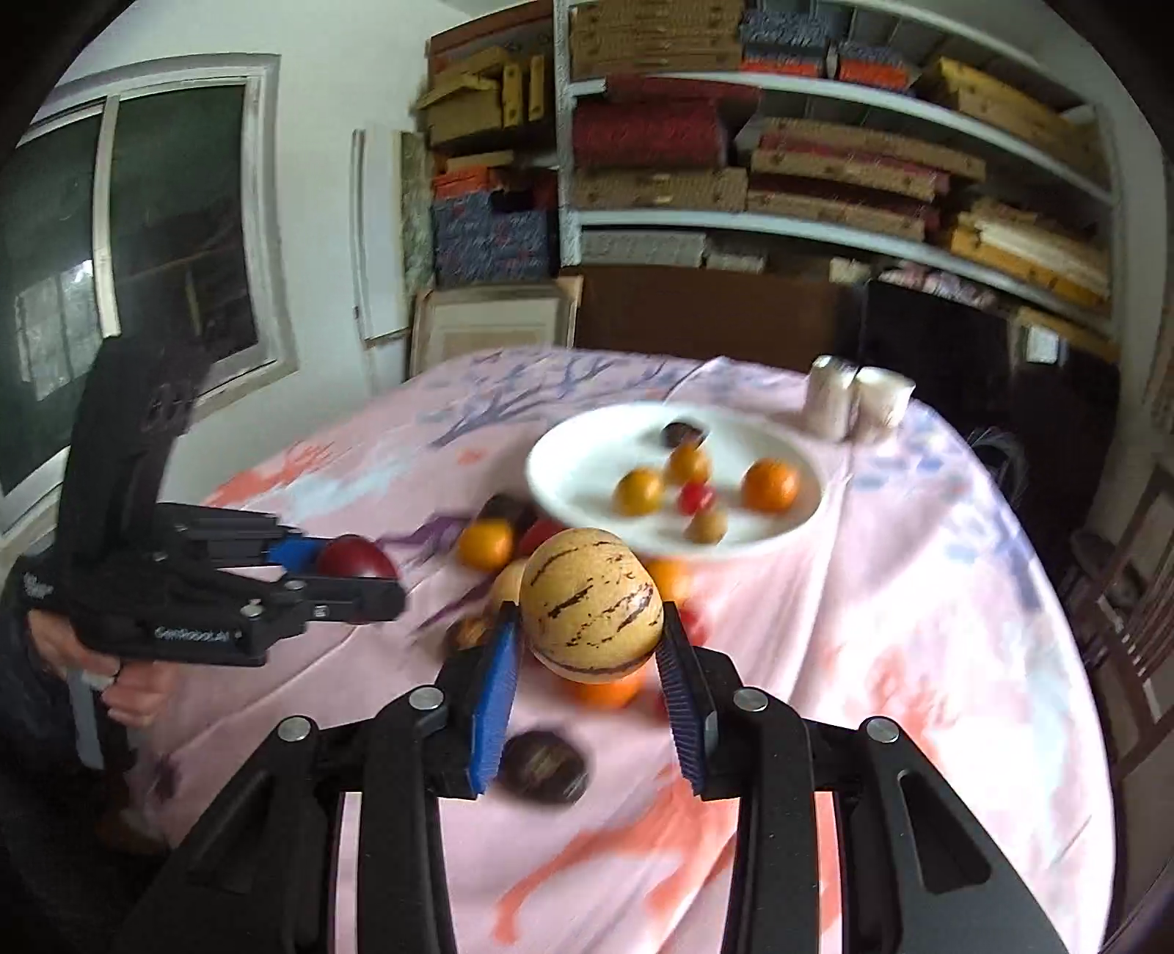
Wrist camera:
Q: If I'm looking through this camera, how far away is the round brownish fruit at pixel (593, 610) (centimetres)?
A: 9.8 centimetres.
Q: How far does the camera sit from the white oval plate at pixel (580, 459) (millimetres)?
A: 435 millimetres.
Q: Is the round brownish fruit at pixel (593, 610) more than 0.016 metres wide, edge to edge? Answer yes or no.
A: Yes.
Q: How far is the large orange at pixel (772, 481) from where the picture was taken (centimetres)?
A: 34.0 centimetres.
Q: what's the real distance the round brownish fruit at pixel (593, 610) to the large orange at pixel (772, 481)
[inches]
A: 11.2 inches.
